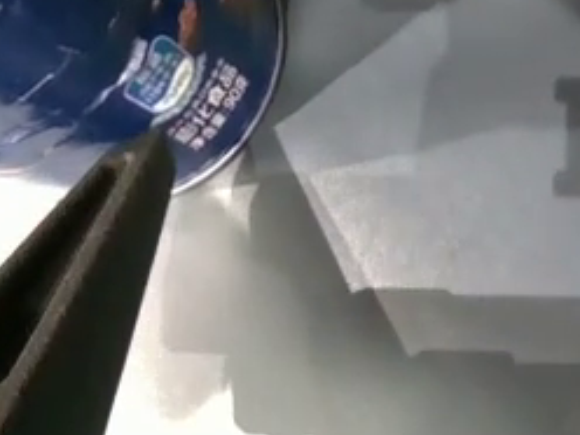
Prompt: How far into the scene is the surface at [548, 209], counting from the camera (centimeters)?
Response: Estimated at 15.0 centimeters.

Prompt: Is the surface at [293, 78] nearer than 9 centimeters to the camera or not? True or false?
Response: false

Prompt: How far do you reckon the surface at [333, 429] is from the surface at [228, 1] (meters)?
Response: Around 0.085 meters, point to point.

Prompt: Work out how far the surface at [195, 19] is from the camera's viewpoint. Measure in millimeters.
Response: Its depth is about 122 millimeters.

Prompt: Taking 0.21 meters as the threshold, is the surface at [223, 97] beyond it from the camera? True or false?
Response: false

